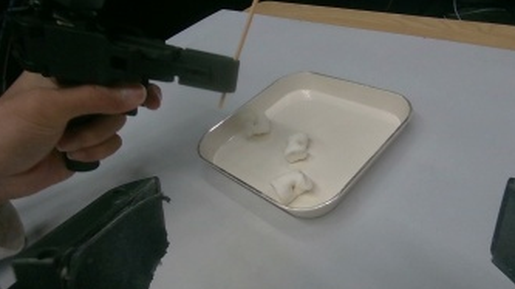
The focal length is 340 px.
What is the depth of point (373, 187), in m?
0.249
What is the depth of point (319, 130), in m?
0.307
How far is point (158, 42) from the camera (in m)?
0.236
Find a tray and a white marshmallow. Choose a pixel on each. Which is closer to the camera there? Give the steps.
Tray: pixel (351, 116), depth ≈ 31.2 cm
White marshmallow: pixel (293, 183), depth ≈ 25.1 cm
Depths: 25.1 < 31.2
Closer: white marshmallow
